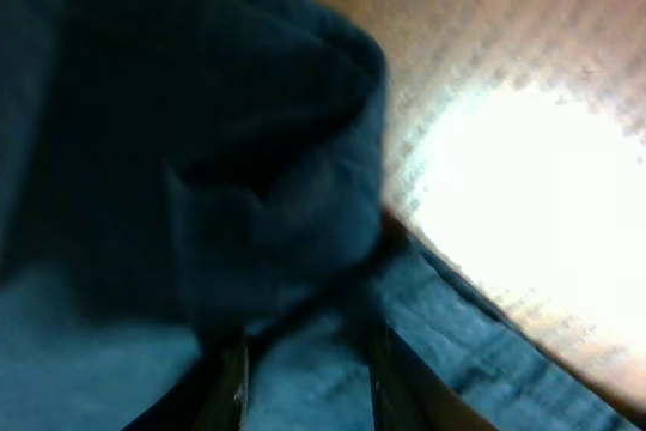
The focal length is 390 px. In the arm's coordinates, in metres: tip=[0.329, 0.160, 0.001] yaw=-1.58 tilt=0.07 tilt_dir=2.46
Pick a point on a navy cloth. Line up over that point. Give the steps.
Navy cloth: at (154, 129)
Spot straight below the gripper: (306, 346)
Error right in the image ≈ -0.031 m
Error up in the image ≈ 0.055 m
Image right, in the arm's axes = (cos(yaw), sin(yaw)) = (cos(-1.58), sin(-1.58)) = (-0.009, -1.000)
Image up, in the arm's axes = (-sin(yaw), cos(yaw)) = (1.000, -0.009)
Move = error right × image right + error up × image up = -0.031 × (-0.009, -1.000) + 0.055 × (1.000, -0.009) = (0.055, 0.031) m
Goal = tip + move = (0.329, 0.160) + (0.055, 0.031) = (0.384, 0.191) m
Distance to move = √(0.055² + 0.031²) = 0.063 m
Lined up before the move (within 0.02 m)? 0.063 ≥ 0.02, so no
